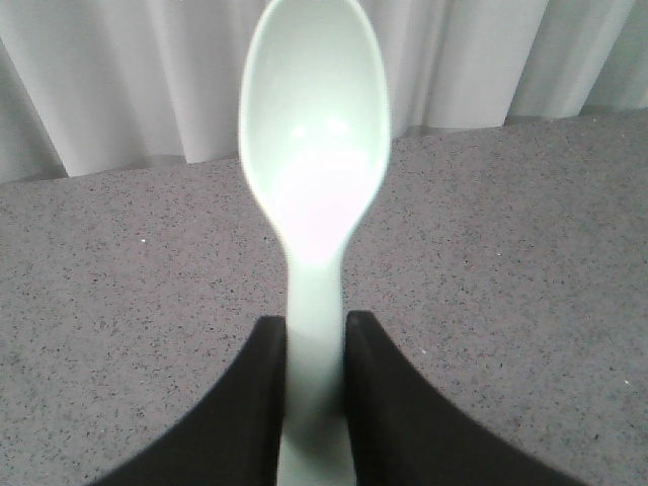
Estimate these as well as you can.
The distance from the camera to the spot at (586, 331) is 48.9 centimetres.
The distance from the camera to the spot at (627, 106) is 72.0 centimetres.
The distance from the camera to the spot at (575, 453) is 41.9 centimetres.
